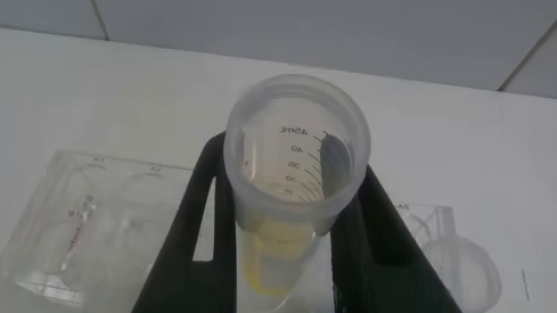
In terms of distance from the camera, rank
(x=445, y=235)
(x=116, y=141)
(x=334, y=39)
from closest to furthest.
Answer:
(x=445, y=235) → (x=116, y=141) → (x=334, y=39)

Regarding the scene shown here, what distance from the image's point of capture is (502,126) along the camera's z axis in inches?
13.84

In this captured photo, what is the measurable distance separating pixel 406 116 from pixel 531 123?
0.12 meters

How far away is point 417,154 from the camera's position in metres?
0.33

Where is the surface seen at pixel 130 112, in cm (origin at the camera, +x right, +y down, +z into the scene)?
(-13.4, -4.0, 32.7)

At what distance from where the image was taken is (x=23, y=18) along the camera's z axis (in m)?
0.36

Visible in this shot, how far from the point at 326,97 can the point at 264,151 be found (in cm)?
2.7

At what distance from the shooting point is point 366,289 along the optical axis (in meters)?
0.07

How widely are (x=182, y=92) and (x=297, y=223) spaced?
27.9 cm

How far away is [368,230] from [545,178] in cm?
30.7

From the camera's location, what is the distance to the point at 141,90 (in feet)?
1.12

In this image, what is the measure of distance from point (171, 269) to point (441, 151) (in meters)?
0.30

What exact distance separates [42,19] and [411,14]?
1.166 ft

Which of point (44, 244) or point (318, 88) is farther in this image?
point (44, 244)

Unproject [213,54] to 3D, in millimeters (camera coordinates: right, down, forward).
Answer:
(-67, -104, 375)

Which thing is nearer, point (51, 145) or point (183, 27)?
point (51, 145)

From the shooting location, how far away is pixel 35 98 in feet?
1.07

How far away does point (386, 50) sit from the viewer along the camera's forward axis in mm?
354

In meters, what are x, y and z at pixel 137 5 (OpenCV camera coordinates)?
(-0.133, -0.143, 0.340)

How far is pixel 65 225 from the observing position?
0.860ft

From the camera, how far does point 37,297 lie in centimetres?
23.3

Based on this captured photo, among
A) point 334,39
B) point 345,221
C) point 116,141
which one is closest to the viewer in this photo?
point 345,221

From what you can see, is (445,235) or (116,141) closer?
(445,235)
